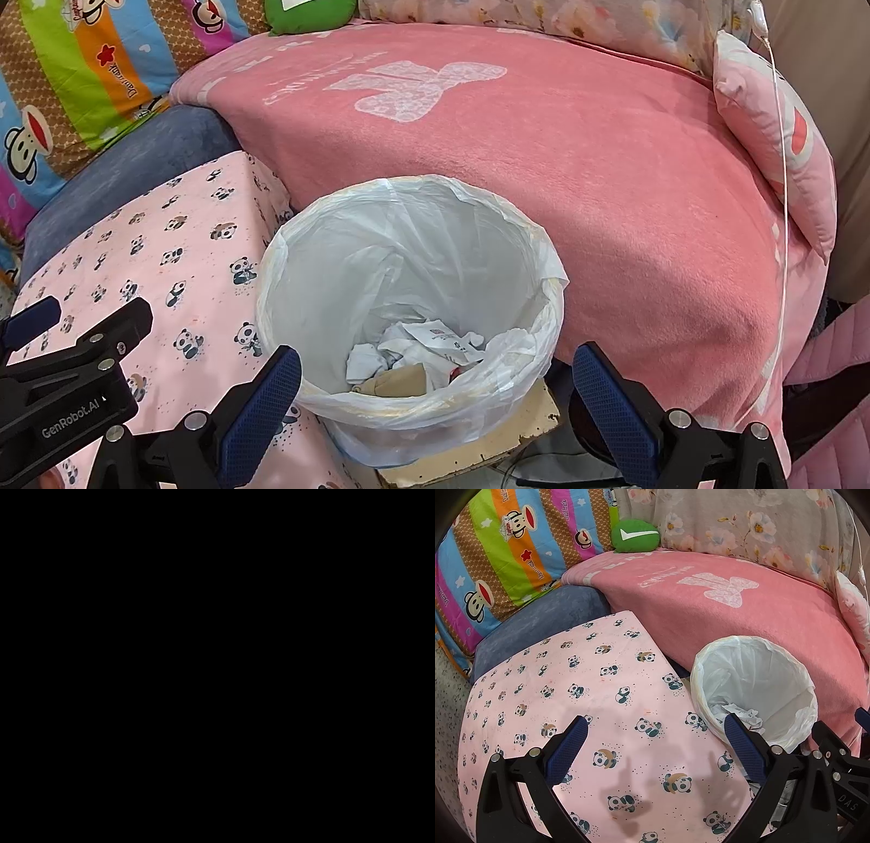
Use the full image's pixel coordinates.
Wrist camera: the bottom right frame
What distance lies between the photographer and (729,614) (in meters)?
0.343

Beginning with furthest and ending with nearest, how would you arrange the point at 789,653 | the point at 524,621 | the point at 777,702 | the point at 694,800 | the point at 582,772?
1. the point at 524,621
2. the point at 777,702
3. the point at 789,653
4. the point at 582,772
5. the point at 694,800

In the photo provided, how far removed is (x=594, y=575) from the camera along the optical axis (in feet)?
2.148

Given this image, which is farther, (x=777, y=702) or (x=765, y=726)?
(x=765, y=726)

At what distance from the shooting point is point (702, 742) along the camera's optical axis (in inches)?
7.91

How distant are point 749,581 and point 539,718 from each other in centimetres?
71.0

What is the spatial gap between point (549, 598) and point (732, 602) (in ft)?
2.815

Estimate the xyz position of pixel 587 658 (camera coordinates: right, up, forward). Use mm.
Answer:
(-145, 18, 331)

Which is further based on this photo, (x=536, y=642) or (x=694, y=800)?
(x=536, y=642)

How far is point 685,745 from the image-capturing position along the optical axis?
0.201 meters

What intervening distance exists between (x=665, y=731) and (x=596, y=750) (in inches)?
3.94

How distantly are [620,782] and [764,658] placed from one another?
1.194 ft

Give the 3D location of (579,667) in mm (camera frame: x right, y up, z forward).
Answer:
(-158, 0, 317)

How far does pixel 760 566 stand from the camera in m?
0.620

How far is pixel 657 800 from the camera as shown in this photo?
15.5 cm

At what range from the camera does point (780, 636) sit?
281 mm

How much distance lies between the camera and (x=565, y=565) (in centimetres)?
77.6
